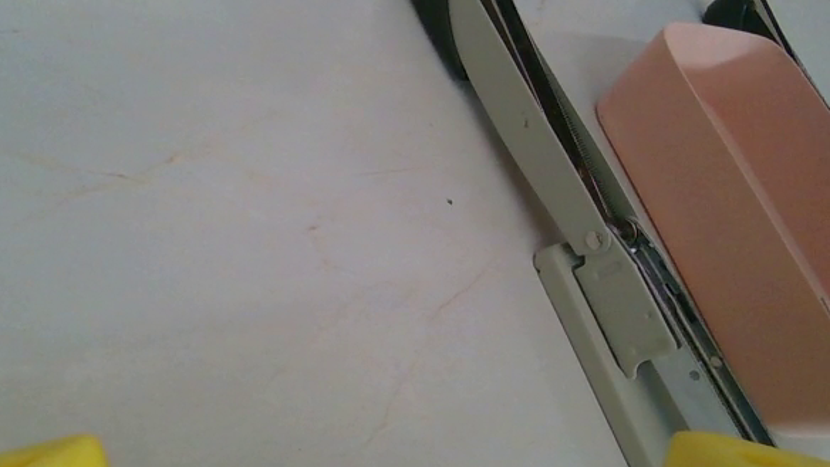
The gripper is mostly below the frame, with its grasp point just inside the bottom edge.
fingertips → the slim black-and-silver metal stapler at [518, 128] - 14.0 cm
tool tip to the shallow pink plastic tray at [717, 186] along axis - 13.6 cm
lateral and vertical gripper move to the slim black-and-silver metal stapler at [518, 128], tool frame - right: 4.8 cm / up: 2.7 cm
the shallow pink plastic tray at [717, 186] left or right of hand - right
